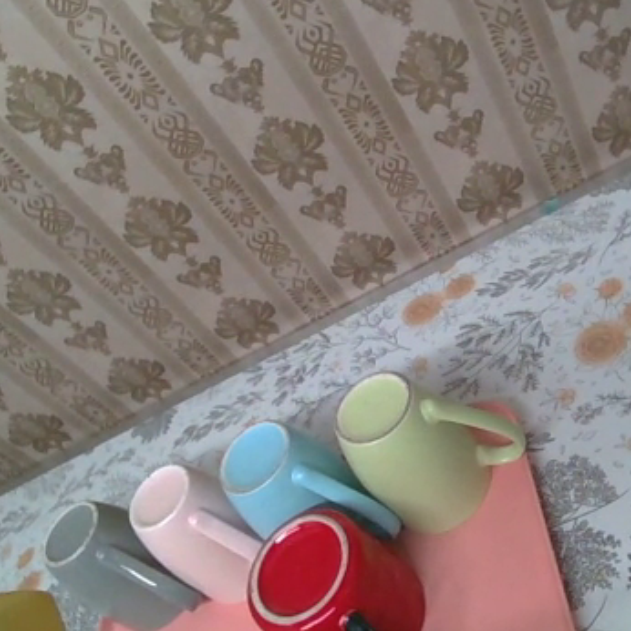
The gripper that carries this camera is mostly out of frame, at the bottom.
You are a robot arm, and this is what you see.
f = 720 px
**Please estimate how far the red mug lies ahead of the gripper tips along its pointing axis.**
9.4 inches

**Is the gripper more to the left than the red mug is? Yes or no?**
no

